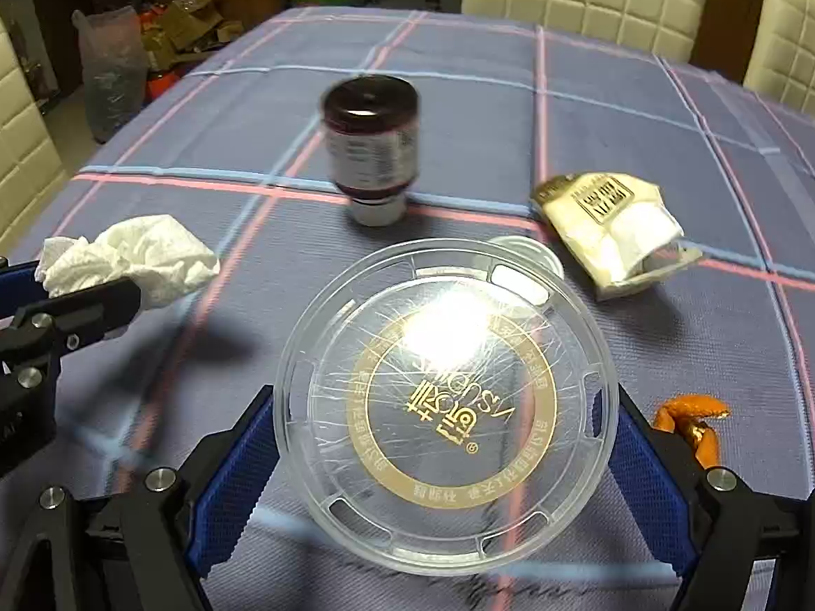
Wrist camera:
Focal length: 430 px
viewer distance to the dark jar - 16.4 centimetres
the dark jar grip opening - 3.9 centimetres
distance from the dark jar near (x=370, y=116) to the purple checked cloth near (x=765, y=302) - 23.2 centimetres
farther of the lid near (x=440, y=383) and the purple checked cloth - The purple checked cloth
